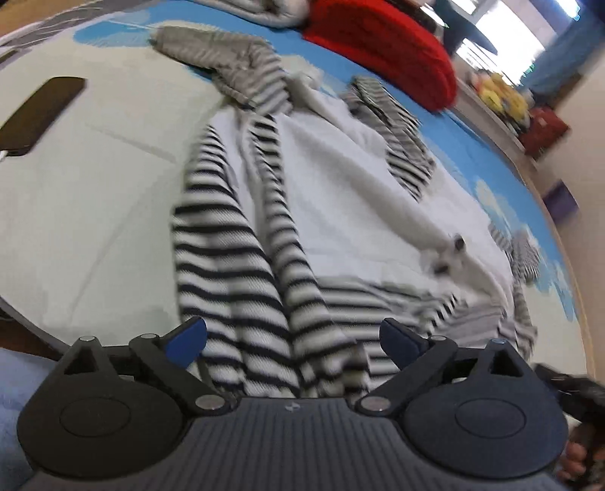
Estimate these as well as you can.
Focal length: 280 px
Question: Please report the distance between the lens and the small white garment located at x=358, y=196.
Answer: 327 mm

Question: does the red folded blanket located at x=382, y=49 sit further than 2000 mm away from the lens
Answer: nope

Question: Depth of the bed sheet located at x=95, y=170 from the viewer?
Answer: 204 mm

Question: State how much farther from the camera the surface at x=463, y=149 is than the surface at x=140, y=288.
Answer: 587 mm

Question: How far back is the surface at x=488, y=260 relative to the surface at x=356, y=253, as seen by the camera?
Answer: 112 mm

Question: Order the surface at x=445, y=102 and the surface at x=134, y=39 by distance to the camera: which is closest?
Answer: the surface at x=134, y=39

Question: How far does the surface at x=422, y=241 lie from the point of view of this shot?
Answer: 333 mm

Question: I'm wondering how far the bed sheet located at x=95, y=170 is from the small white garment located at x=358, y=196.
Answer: 291 mm

